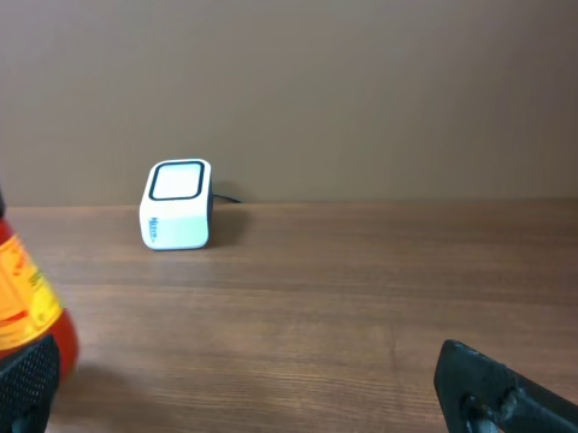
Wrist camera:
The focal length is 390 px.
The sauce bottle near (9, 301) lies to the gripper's left.
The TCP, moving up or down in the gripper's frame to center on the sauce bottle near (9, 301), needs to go 9 centimeters down.
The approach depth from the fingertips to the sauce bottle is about 14 centimeters.
